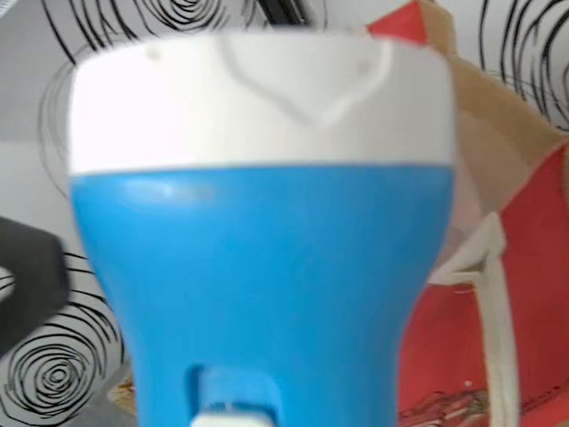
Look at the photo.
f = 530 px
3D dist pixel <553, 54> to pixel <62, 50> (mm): 527
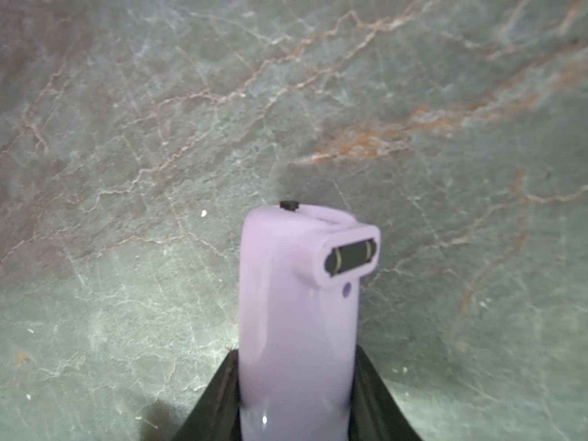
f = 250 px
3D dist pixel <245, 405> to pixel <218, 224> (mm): 60
